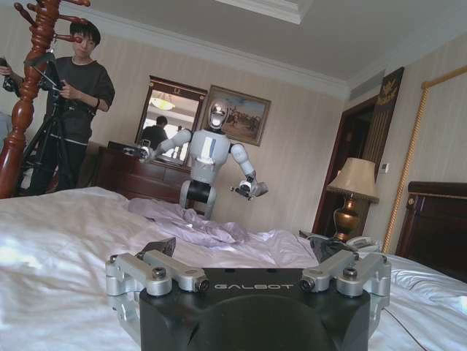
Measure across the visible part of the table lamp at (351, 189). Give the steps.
True span ~ 59.2 cm
Edges: (348, 158), (356, 227)
Span in pixels = sqrt((356 - 348)**2 + (227 - 158)**2) = 69 px
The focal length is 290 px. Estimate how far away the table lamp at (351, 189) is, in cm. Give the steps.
Distance from the camera = focal length * true span / span in pixels = 290 * 59.2 / 69 = 248.8 cm
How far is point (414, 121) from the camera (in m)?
2.222
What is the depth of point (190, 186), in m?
2.161
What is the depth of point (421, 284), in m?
1.255
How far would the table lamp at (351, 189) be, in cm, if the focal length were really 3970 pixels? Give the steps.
Distance from the camera = focal length * true span / span in pixels = 3970 * 59.2 / 69 = 3406.1 cm
